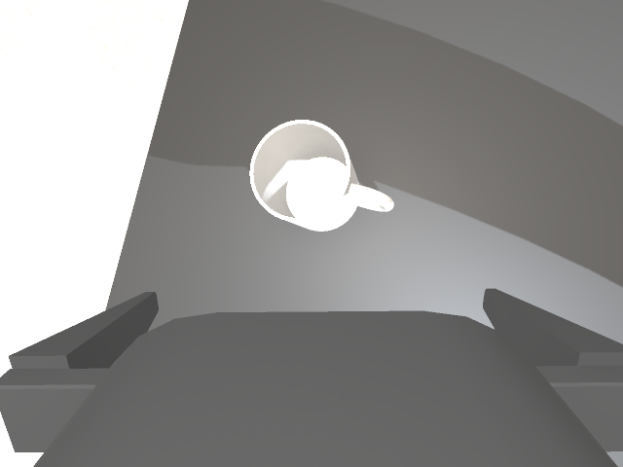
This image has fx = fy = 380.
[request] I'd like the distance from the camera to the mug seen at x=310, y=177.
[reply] 16.0 in
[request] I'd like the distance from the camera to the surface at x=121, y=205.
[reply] 50.4 in
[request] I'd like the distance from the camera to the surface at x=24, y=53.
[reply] 55.1 in
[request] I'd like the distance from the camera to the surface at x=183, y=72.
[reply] 17.7 in
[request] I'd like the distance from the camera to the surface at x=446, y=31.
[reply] 15.5 in
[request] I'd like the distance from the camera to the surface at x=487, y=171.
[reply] 14.8 in
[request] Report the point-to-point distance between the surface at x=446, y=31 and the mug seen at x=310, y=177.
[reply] 8.0 in
